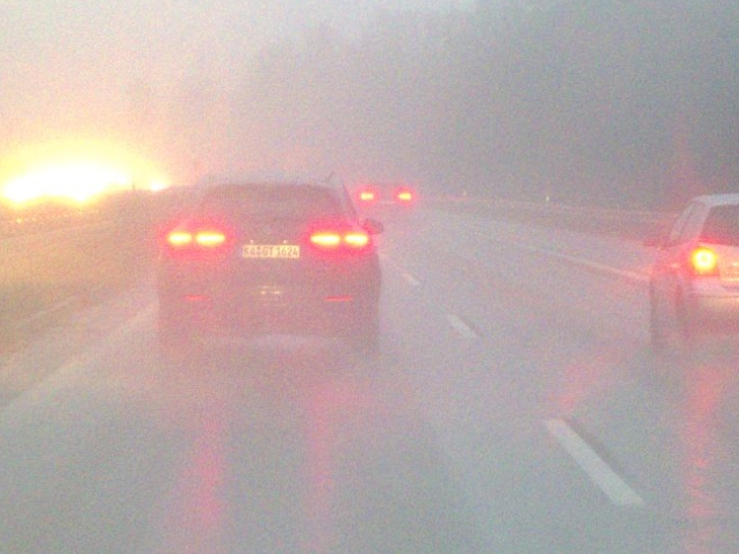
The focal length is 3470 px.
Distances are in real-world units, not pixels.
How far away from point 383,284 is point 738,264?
363 centimetres

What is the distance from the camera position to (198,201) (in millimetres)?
27449

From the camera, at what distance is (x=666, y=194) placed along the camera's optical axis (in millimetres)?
29616

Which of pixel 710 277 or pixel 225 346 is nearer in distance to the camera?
pixel 225 346

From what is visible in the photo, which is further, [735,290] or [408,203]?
[735,290]

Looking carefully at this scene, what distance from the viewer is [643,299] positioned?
29.7 m

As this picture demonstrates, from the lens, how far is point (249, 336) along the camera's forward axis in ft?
90.2

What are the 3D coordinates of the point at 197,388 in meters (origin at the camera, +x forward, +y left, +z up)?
(27.49, 1.37, -0.87)

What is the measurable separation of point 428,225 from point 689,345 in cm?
331

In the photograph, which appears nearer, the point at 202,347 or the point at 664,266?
the point at 202,347

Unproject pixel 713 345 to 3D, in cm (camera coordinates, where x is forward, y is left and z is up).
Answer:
(2963, -294, -58)

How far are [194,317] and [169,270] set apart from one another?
0.42 meters

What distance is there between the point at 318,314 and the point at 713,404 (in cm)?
400

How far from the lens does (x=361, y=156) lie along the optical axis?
27.4 m

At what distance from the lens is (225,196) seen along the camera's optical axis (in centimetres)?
2749

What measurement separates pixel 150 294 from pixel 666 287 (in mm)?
4774

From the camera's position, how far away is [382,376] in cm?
2746

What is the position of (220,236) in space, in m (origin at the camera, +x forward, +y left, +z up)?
(27.43, 1.18, 0.32)

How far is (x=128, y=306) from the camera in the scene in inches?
1082

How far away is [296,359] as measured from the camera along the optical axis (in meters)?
27.4

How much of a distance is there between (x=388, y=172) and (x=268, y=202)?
983 mm
